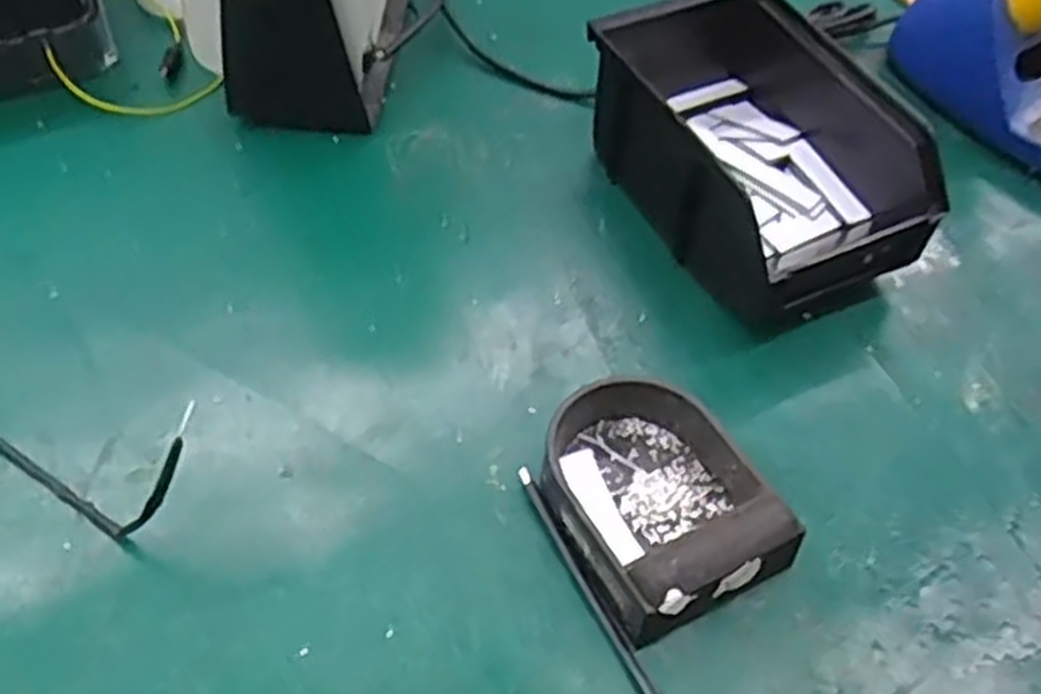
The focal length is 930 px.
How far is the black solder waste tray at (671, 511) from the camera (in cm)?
38.1
